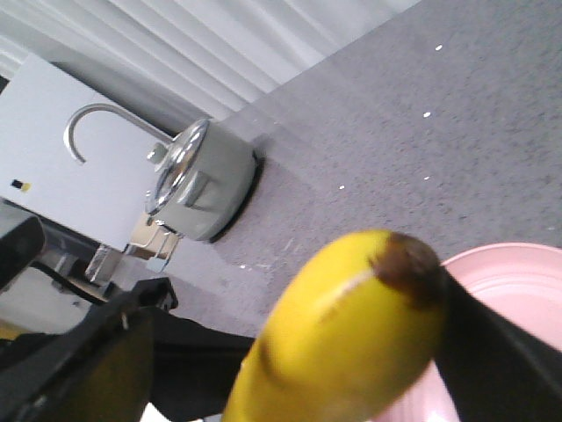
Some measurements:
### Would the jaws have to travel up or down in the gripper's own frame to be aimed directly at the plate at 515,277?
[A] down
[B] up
[A]

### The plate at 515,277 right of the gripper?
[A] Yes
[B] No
[A]

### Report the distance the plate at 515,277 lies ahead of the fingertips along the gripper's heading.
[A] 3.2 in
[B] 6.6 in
[B]

